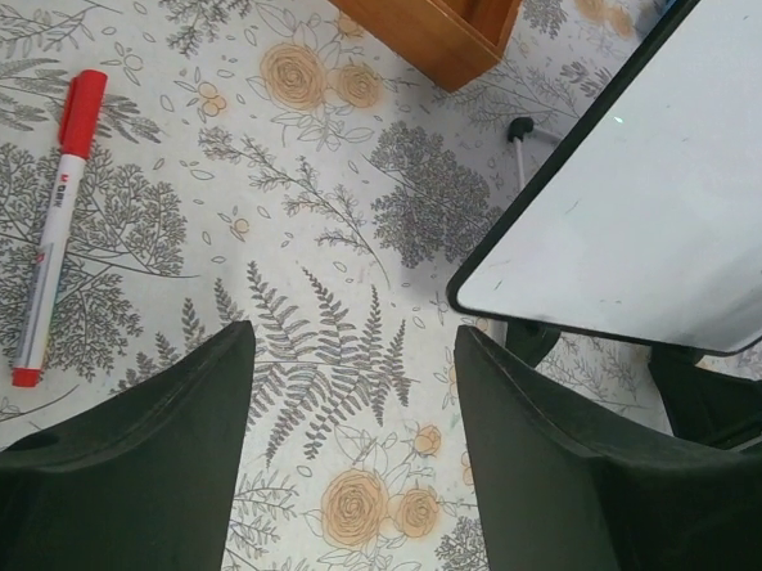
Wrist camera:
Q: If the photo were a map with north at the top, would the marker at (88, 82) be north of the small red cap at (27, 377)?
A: Yes
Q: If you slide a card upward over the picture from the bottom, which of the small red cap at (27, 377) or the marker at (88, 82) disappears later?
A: The marker
